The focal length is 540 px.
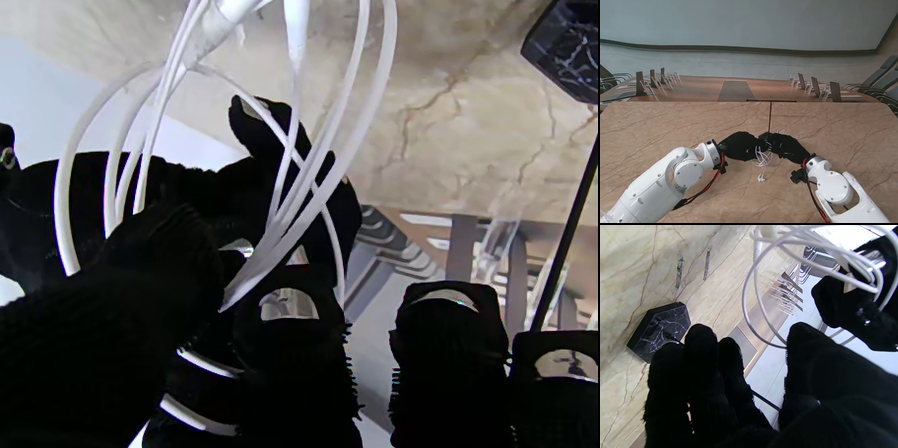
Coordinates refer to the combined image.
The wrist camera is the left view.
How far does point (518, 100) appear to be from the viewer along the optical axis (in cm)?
34.5

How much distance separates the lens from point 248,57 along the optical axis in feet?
1.542

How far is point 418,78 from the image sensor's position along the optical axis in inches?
14.79

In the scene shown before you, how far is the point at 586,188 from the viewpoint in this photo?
237mm

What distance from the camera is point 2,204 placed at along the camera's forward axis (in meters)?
0.211

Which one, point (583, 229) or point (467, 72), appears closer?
point (467, 72)

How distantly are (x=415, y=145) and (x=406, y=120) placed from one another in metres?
0.051

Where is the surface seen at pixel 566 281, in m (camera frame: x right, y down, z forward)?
(0.290, 0.062, 0.567)

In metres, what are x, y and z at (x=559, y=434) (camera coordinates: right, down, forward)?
(0.043, 0.034, 0.084)

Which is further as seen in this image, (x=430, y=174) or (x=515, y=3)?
(x=430, y=174)

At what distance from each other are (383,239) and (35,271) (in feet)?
2.539

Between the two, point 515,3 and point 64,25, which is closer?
point 515,3

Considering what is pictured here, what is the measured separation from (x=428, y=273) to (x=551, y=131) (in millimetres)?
453

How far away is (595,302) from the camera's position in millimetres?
528

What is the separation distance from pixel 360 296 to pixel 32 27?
0.607 metres

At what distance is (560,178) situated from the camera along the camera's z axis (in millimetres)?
446

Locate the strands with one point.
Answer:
[314,173]

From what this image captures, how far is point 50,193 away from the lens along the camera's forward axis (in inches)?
8.26
